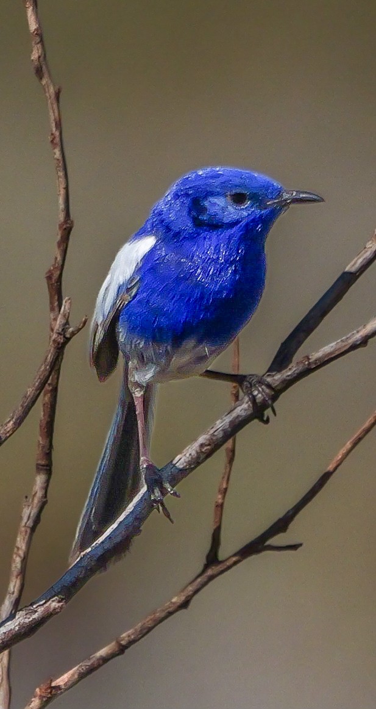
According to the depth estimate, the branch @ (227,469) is 24.3 cm from the camera.
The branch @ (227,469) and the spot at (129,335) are 3.7 cm apart.
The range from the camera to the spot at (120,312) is 23.7 cm.
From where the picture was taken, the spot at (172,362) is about 23.4 cm away.
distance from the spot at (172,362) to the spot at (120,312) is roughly 1.6 cm
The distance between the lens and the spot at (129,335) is 23.5 cm.
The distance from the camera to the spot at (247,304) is 22.8 cm.
